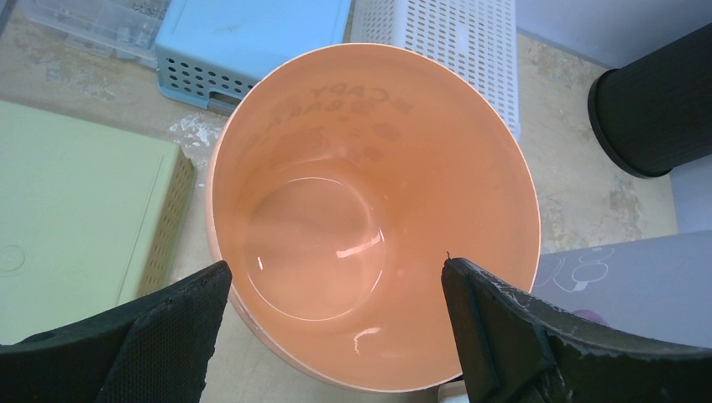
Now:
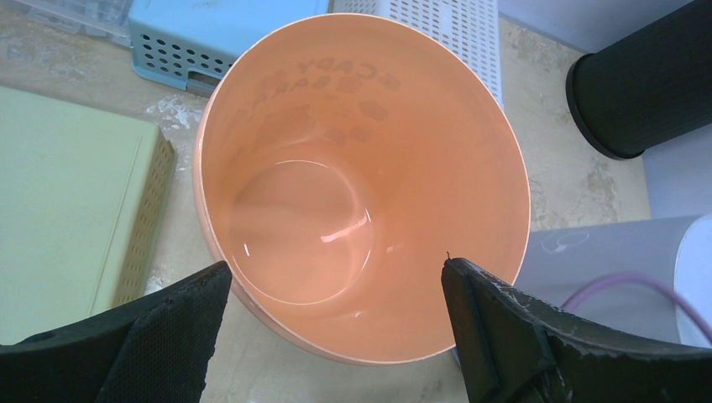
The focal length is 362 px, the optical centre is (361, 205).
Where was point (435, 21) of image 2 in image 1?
[451, 41]
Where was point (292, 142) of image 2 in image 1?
[307, 160]
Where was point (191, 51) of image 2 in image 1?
[212, 73]
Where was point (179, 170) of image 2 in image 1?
[198, 186]
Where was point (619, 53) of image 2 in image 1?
[644, 69]
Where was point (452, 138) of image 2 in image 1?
[463, 161]
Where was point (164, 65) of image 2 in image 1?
[187, 85]
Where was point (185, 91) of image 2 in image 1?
[206, 110]
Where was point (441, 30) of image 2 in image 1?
[457, 50]
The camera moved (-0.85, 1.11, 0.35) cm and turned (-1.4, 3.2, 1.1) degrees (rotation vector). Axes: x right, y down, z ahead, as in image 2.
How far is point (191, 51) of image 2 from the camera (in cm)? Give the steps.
In image 1: (212, 73)
Lens distortion: small
Without the rotation = (212, 73) rotated by (1.4, -3.2, -1.1) degrees = (184, 63)
Shift in y = 63 - 51 = 12 px
Pixels from centre = 63 - 205 = -142 px
Depth = (focal length * move down - pixels from centre * move ahead) / shift = (362 * 1.11 - (-142) * 0.35) / 12 = (401.82 - (-49.7)) / 12 = 451.52 / 12 = 37.6 cm
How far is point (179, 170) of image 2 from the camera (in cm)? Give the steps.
In image 1: (198, 186)
Lens distortion: small
Without the rotation = (198, 186) rotated by (1.4, -3.2, -1.1) degrees = (172, 180)
Shift in y = 180 - 170 = 10 px
Pixels from centre = 180 - 205 = -25 px
Depth = (focal length * move down - pixels from centre * move ahead) / shift = (362 * 1.11 - (-25) * 0.35) / 10 = (401.82 - (-8.75)) / 10 = 410.57 / 10 = 41.1 cm
